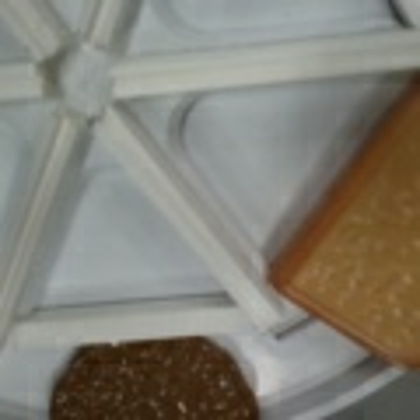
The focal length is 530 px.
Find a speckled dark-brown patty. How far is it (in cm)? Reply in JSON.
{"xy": [187, 379], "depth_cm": 18.7}
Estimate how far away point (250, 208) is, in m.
0.16
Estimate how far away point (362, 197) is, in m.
0.15
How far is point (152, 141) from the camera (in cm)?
15.0
